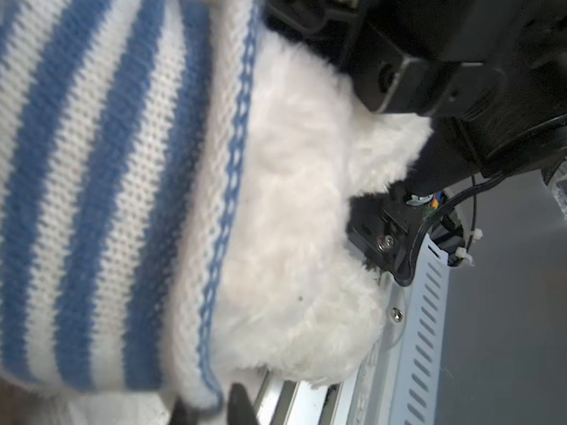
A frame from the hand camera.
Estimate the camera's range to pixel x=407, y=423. Pixel x=407, y=423 lies at roughly 26.9 cm from the camera.
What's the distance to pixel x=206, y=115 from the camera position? The distance from the camera to pixel x=206, y=115 is 6.9 cm.
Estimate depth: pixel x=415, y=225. The distance from the camera to pixel x=415, y=225 is 34.6 cm.
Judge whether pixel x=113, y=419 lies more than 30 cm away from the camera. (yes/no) No
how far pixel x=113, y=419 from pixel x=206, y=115 distance from pixel x=113, y=419 to pixel x=206, y=115 is roughly 15.1 cm
